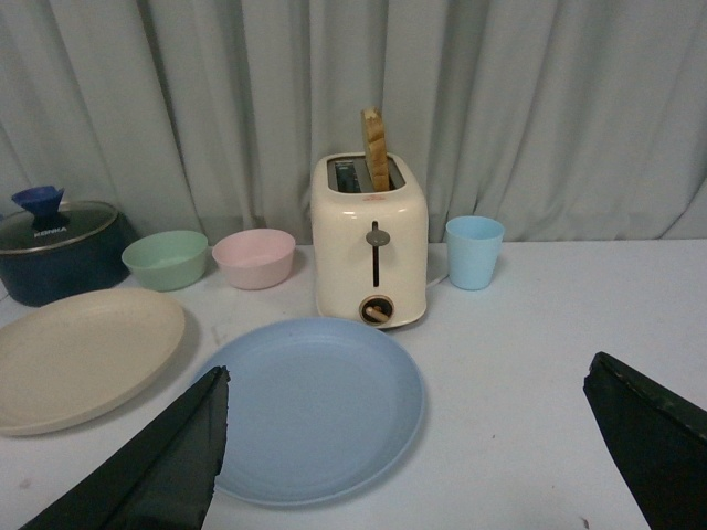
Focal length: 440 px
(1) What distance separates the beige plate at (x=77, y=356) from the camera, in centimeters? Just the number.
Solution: 49.4
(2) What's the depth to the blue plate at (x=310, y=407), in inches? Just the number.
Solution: 16.6
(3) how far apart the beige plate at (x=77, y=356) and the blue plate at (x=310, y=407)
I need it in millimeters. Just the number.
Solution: 283
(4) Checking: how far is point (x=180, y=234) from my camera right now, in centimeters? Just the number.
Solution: 67.8
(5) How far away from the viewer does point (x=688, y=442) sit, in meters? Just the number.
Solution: 0.072
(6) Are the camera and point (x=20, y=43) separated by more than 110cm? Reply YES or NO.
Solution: NO
